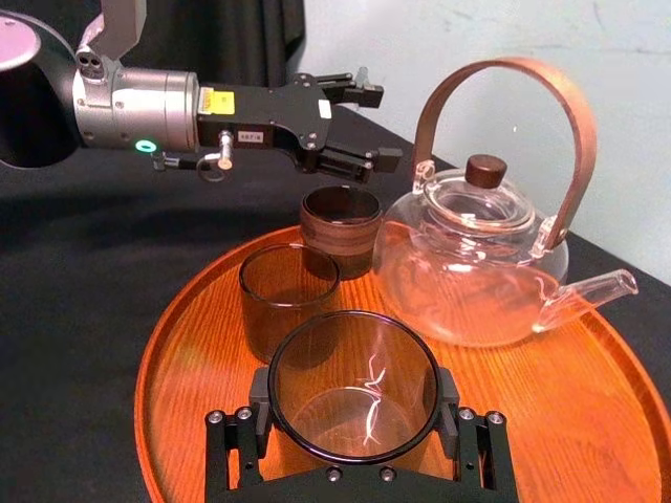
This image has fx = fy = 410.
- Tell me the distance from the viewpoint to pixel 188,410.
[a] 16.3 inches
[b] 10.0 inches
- [b] 10.0 inches
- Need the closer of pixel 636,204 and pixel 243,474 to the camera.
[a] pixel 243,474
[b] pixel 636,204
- [a] pixel 243,474
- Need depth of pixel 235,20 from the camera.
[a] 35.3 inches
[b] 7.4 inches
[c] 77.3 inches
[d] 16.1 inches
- [a] 35.3 inches
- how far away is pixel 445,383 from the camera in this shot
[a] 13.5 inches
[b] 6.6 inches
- [b] 6.6 inches
